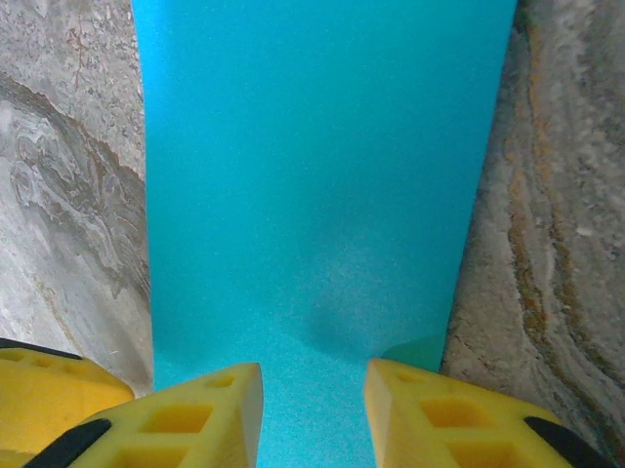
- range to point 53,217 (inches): 7.2
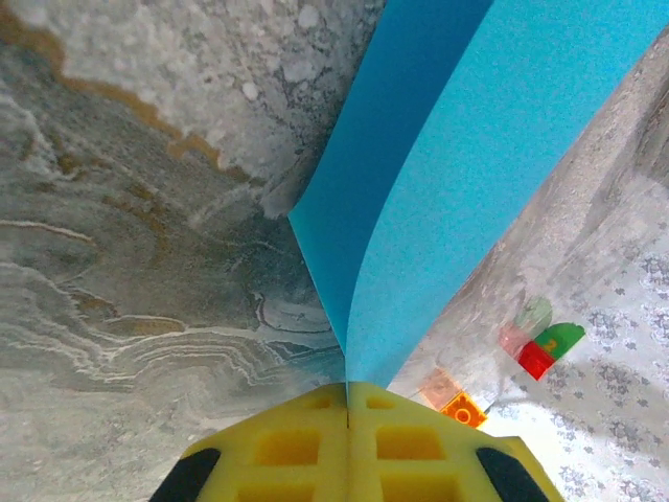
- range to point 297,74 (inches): 2.5
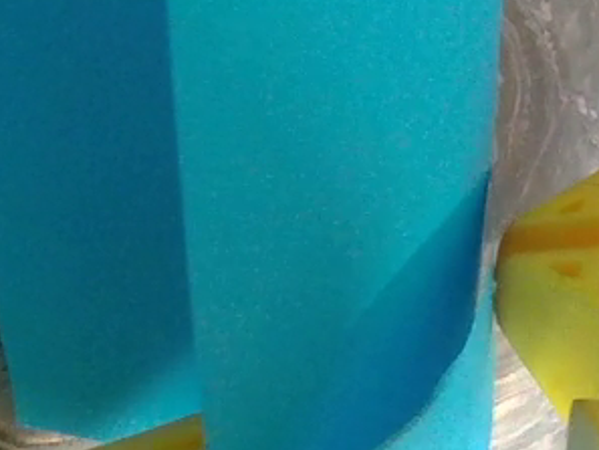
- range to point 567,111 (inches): 7.0
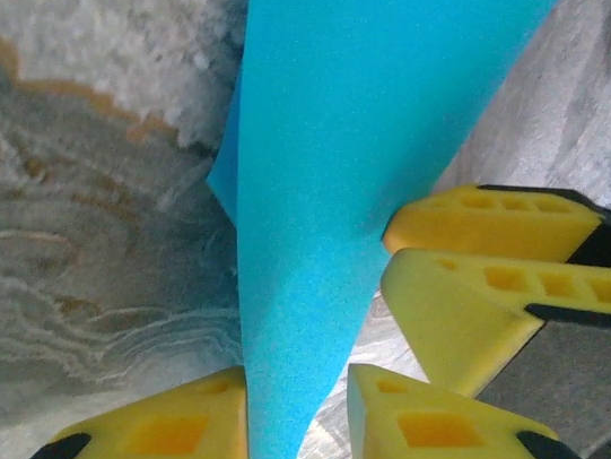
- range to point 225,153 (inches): 3.0
